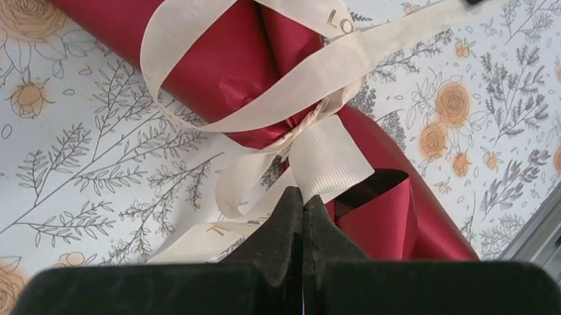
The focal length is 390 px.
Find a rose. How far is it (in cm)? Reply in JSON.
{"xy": [452, 100], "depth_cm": 35.1}
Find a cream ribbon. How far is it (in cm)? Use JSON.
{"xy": [326, 159], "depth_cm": 12.9}
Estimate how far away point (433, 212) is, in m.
0.237
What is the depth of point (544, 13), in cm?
40.2
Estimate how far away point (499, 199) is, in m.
0.372
